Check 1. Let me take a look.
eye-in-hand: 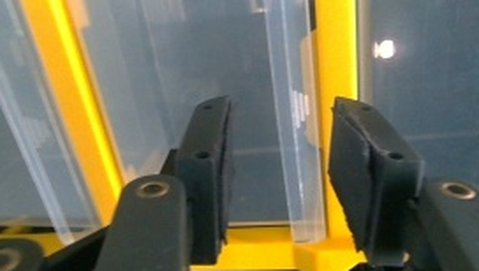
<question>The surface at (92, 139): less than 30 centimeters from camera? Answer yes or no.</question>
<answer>yes</answer>
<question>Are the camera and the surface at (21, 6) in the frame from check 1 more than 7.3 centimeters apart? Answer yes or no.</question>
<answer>yes</answer>
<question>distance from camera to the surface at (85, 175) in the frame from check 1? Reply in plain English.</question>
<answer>About 16 centimeters from the camera.</answer>
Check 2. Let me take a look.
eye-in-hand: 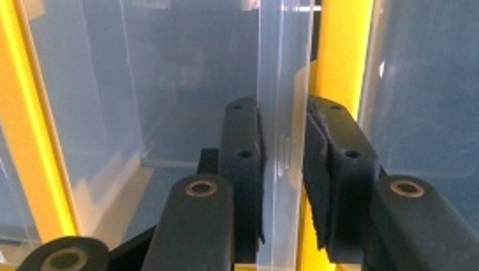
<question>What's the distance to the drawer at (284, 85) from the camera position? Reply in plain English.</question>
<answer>Roughly 9 centimeters from the viewpoint.</answer>
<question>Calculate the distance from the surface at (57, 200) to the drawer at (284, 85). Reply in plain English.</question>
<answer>About 9 centimeters apart.</answer>
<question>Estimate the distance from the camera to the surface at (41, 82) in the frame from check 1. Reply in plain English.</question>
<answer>Depth: 14 centimeters.</answer>
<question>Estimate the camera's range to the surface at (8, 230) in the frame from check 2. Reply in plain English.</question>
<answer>Maybe 13 centimeters.</answer>
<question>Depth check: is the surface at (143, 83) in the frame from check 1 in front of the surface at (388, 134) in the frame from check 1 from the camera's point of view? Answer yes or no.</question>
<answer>no</answer>
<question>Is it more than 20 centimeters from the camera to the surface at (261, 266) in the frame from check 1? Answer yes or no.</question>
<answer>no</answer>
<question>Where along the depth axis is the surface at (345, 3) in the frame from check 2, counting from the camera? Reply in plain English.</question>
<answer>About 9 centimeters from the camera.</answer>
